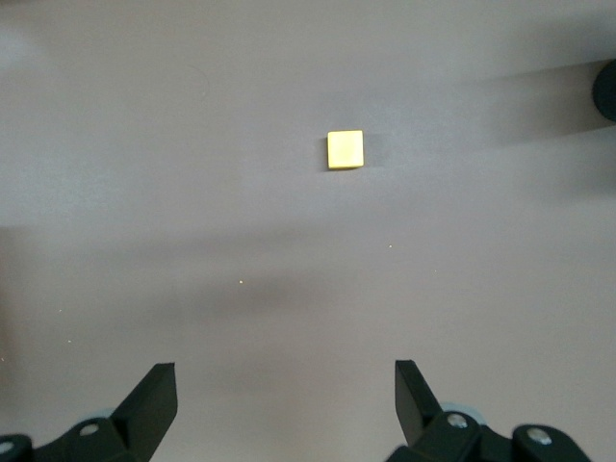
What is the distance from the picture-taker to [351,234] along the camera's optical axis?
1.933 feet

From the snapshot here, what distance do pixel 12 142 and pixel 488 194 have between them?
75.6cm

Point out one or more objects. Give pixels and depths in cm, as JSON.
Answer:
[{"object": "yellow block", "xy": [346, 149], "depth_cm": 53.7}]

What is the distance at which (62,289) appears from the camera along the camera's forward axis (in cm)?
61.7

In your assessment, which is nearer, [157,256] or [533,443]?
[533,443]

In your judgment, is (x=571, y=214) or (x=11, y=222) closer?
(x=571, y=214)

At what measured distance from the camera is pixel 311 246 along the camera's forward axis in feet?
1.95

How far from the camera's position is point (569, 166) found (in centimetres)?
56.0

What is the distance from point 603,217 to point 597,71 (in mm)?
216

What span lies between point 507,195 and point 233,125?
1.434ft

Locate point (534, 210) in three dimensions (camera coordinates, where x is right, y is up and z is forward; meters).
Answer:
(0.346, 0.034, 0.571)

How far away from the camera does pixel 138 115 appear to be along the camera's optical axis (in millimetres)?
579

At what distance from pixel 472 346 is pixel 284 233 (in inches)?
13.99

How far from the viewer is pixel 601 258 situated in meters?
0.57

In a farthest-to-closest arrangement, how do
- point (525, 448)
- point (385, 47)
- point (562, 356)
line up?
point (562, 356), point (385, 47), point (525, 448)

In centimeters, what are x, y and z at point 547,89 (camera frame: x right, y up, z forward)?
(35.2, 21.3, 54.8)

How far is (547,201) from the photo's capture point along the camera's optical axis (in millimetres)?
568

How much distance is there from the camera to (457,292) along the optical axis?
0.59m
